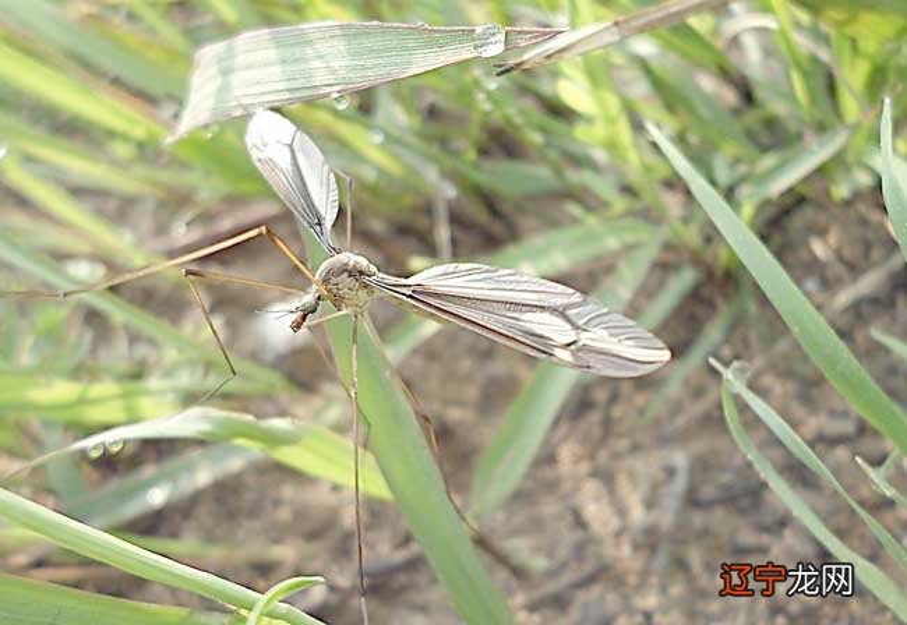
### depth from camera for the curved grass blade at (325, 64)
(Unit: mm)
about 134 mm

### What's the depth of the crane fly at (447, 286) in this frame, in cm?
about 12.8 cm

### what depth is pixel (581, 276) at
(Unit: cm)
about 18.2 cm

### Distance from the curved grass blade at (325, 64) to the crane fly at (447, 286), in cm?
about 2.0 cm

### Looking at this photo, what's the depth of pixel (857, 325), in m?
about 0.164 m

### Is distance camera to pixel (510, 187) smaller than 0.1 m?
no

